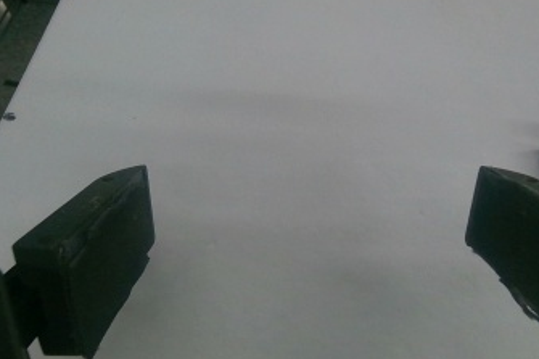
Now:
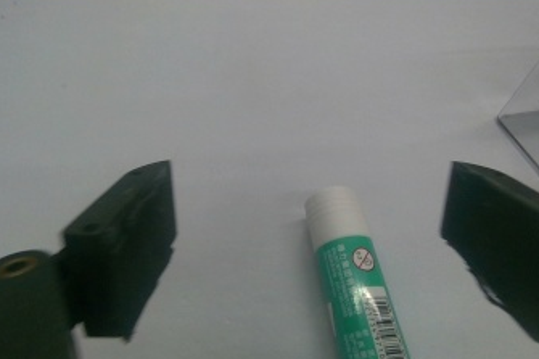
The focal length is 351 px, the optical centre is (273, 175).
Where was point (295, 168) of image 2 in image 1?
[508, 96]
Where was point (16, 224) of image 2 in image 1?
[216, 104]
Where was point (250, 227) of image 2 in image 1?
[473, 151]
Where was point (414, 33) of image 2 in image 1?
out of view
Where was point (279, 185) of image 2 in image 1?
[495, 112]
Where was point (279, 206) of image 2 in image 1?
[499, 134]
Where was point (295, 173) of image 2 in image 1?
[509, 101]
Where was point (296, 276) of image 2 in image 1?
hidden
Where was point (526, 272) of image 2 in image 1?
on the gripper
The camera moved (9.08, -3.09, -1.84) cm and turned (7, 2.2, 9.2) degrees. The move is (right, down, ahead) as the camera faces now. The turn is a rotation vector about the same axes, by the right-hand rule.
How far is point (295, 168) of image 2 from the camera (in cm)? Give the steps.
Same point in image 1: (508, 96)
Lens distortion: small
Without the rotation = (508, 96) rotated by (-7, -2.2, -9.2) degrees = (472, 108)
Disparity in x = 472 − 295 = 177 px
Pixels from centre = 472 − 273 = 199 px
Depth = (focal length × move right − pixels from centre × move ahead) ÷ disparity = (351 × 9.08 − 199 × (-1.84)) ÷ 177 = (3187.08 − (-366.16)) ÷ 177 = 3553.24 ÷ 177 = 20.1 cm
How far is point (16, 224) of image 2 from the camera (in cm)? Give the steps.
Same point in image 1: (216, 104)
Lens distortion: small
Without the rotation = (216, 104) rotated by (-7, -2.2, -9.2) degrees = (196, 158)
Disparity in x = 196 − 16 = 180 px
Pixels from centre = 196 − 273 = -77 px
Depth = (focal length × move right − pixels from centre × move ahead) ÷ disparity = (351 × 9.08 − (-77) × (-1.84)) ÷ 180 = (3187.08 − 141.68) ÷ 180 = 3045.4 ÷ 180 = 16.9 cm
